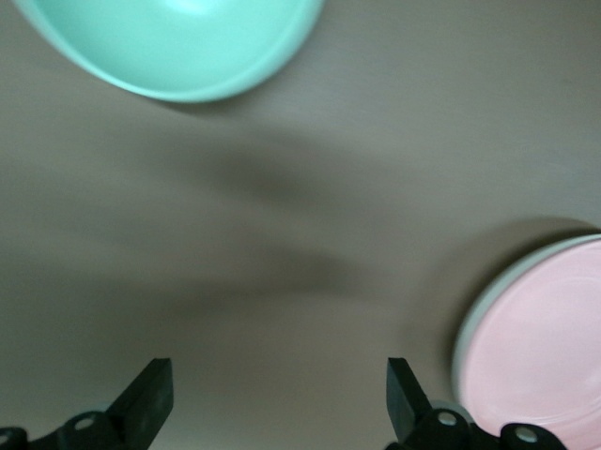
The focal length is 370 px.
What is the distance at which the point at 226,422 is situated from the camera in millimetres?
307

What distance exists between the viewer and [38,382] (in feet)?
0.91

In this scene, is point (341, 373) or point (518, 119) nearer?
point (518, 119)

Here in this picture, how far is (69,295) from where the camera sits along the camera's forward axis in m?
0.26

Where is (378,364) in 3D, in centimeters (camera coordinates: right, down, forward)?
(6.3, 11.3, 30.3)

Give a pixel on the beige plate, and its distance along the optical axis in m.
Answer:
(460, 350), 0.284 m

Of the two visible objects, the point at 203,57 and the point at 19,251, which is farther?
the point at 19,251

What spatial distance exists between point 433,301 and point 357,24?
20.7 cm

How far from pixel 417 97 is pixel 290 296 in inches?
6.57

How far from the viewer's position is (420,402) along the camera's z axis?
0.378 ft

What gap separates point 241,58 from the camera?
200 mm

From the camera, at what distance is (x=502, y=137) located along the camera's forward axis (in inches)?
9.96

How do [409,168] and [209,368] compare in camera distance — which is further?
[209,368]

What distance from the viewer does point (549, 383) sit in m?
0.30

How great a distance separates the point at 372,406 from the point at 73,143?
0.31 meters

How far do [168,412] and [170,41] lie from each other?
0.632ft

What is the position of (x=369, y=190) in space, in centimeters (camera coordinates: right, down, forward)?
(4.6, -2.7, 25.6)

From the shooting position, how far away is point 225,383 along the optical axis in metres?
0.29
